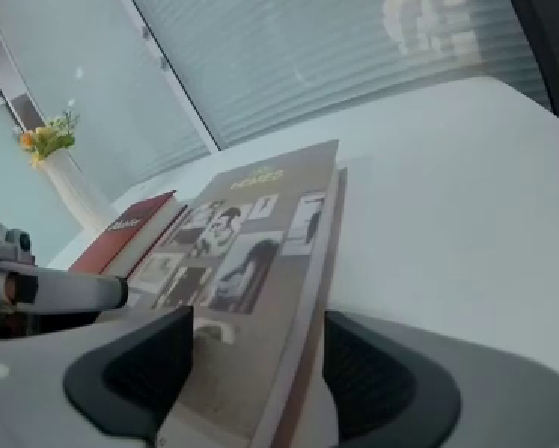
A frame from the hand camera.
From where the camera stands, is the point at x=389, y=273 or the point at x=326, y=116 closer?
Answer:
the point at x=389, y=273
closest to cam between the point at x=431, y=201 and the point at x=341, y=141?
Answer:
the point at x=431, y=201
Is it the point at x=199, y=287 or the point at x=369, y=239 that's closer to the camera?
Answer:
the point at x=199, y=287
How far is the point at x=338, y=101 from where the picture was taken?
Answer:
~42 cm
